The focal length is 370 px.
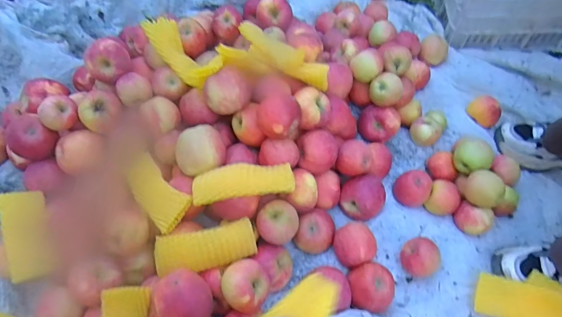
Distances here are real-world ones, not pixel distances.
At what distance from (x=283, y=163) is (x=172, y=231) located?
19.8 centimetres

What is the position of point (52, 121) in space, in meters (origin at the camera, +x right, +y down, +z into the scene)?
(-0.367, -0.058, 0.605)

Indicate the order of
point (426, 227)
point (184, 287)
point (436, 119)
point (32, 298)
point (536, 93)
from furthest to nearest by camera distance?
point (536, 93)
point (436, 119)
point (426, 227)
point (32, 298)
point (184, 287)

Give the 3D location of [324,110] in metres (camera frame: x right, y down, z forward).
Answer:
(0.074, -0.080, 0.625)

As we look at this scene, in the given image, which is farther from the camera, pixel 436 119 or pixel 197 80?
pixel 436 119

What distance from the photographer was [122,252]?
1.827 ft

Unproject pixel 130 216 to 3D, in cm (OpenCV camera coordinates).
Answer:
(-22.7, 8.8, 56.5)

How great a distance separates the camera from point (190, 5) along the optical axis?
871mm

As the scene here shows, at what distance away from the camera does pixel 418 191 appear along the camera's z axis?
2.186 feet

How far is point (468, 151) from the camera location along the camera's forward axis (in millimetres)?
664

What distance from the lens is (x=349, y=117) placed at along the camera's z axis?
679 mm

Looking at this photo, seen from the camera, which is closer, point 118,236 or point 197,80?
point 118,236

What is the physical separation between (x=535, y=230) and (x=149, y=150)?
72.5cm

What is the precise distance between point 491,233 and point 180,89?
0.631m

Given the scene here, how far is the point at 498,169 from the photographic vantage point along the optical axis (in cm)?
72.2

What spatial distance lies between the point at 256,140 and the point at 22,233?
38.4 cm

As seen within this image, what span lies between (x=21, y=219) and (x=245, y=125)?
377 mm

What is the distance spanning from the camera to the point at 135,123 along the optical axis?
25.11 inches

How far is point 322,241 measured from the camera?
62.5 cm

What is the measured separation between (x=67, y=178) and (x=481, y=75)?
34.44 inches

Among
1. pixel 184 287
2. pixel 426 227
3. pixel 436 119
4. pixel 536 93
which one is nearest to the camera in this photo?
pixel 184 287

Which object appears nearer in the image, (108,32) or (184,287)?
(184,287)

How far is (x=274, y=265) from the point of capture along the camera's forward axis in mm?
581
